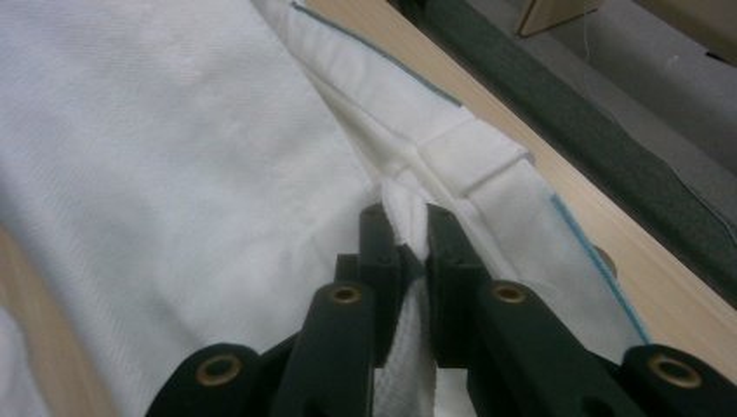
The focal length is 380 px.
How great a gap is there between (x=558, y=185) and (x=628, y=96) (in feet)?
4.809

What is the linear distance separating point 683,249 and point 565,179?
1.116 m

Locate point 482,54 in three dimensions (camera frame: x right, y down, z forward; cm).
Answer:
(47.1, -63.2, 155.0)

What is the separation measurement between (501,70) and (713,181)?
33.87 inches

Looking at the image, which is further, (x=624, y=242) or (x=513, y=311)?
(x=624, y=242)

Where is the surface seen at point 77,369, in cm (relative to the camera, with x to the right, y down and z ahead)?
(-21.2, 11.8, 27.3)

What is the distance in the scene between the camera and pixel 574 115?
1.434 metres

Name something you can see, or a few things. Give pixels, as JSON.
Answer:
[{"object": "white cloth", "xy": [174, 157]}]

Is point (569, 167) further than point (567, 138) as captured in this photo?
No

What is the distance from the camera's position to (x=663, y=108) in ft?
4.967

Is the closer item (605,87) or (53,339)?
(53,339)

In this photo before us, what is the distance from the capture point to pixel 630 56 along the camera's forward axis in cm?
165.8

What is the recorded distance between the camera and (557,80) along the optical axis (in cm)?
151.8

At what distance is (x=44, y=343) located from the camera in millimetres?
280

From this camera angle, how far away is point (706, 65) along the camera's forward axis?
1691 millimetres

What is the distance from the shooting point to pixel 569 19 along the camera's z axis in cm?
171.8

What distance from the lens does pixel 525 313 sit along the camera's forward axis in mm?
63

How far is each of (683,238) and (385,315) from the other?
152.8cm
